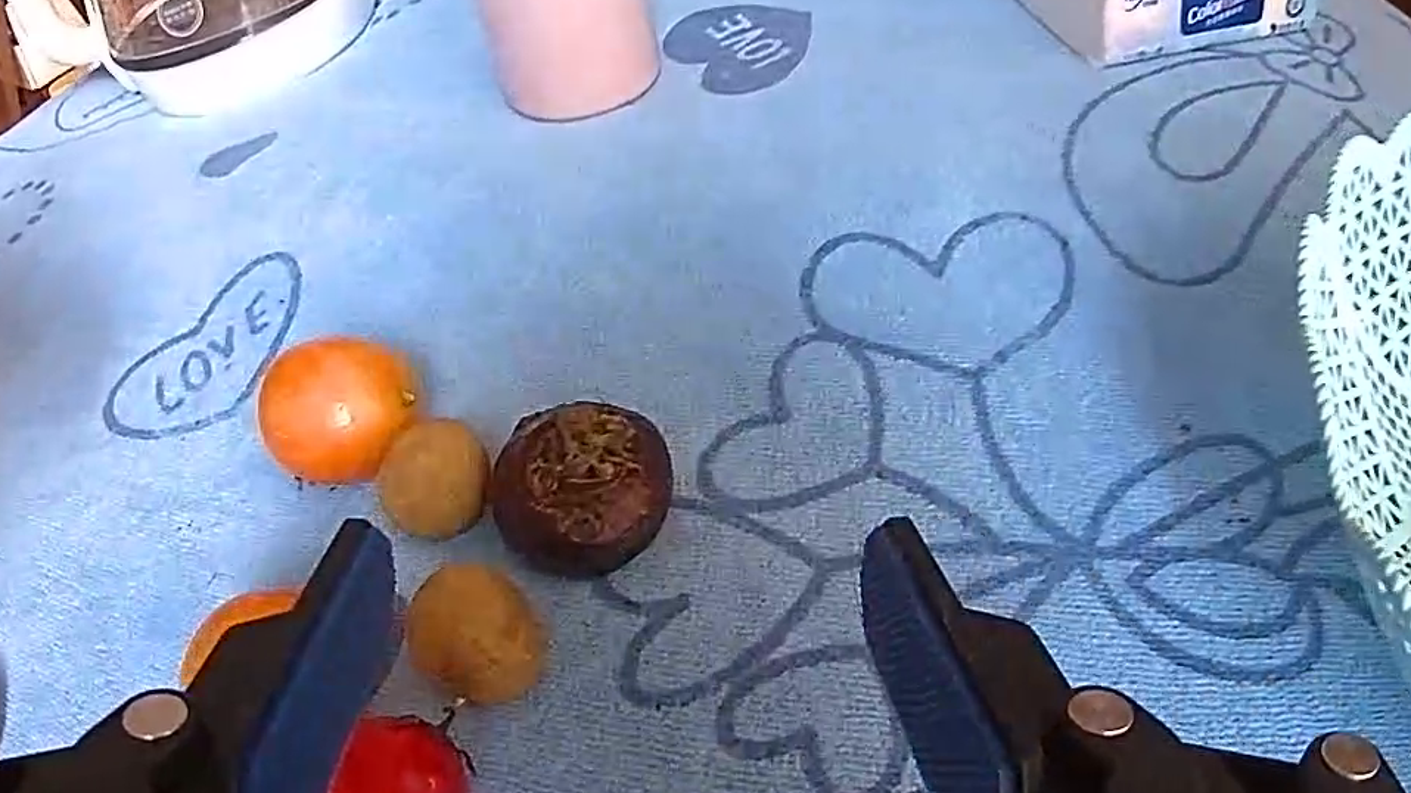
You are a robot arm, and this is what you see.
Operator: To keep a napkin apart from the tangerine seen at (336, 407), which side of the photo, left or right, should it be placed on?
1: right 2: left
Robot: 1
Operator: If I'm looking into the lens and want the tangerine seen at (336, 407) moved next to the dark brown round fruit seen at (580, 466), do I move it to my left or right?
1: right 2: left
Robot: 2
